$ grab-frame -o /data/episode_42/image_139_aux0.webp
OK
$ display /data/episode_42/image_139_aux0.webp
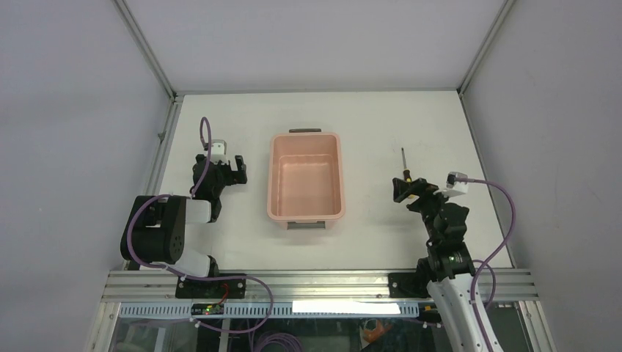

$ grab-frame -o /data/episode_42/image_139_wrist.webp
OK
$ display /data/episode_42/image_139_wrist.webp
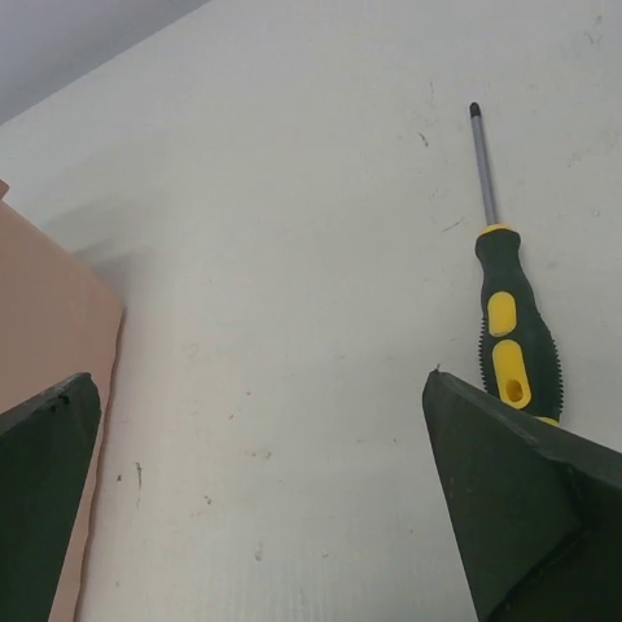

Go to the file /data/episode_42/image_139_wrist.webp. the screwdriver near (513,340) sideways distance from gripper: 0.101 m right
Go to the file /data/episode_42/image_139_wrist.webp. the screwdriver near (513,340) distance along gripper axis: 0.056 m
